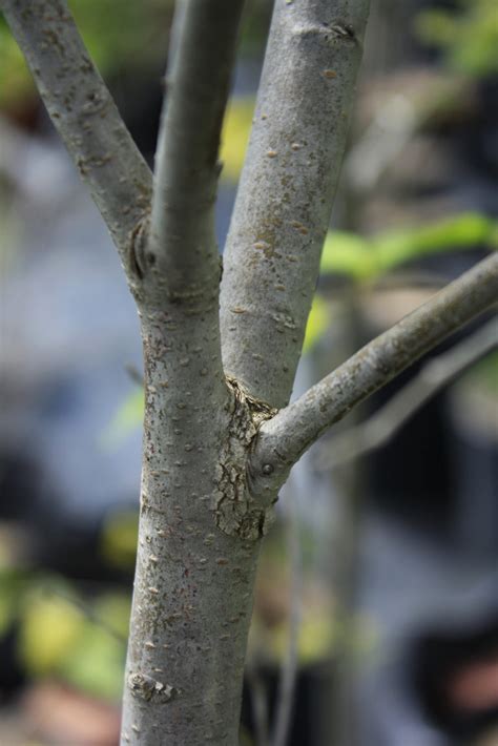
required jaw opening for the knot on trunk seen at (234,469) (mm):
21
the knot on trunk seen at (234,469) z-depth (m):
0.421
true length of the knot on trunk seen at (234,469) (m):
0.052
